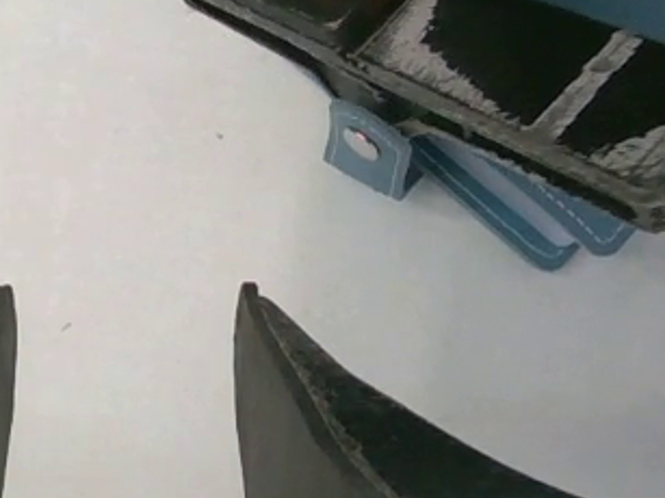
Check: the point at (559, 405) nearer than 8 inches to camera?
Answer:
No.
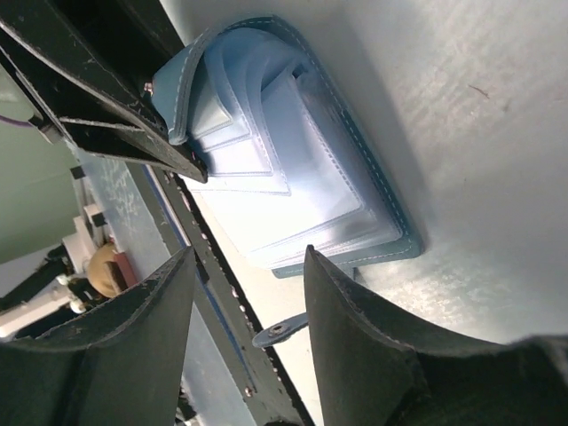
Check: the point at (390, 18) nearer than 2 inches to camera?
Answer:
No.
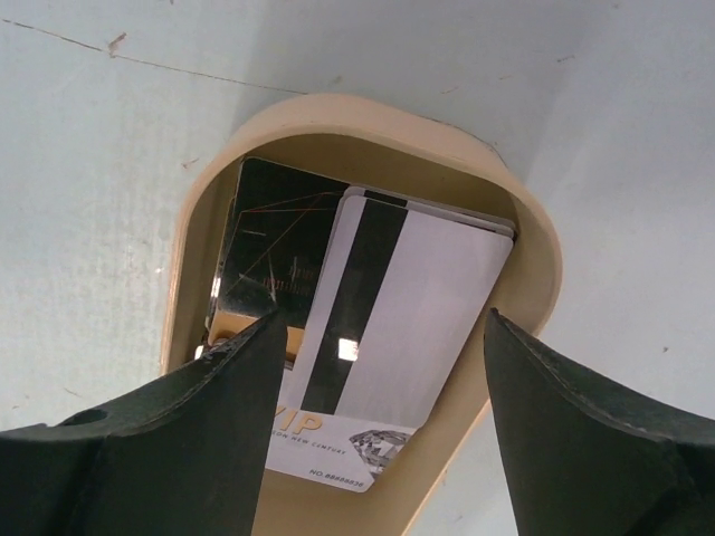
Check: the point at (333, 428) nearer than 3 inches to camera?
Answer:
No.
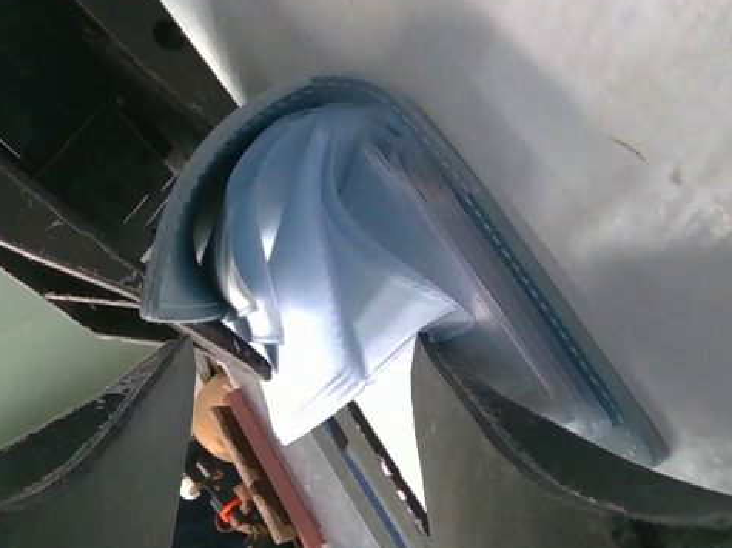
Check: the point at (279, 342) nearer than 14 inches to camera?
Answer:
Yes.
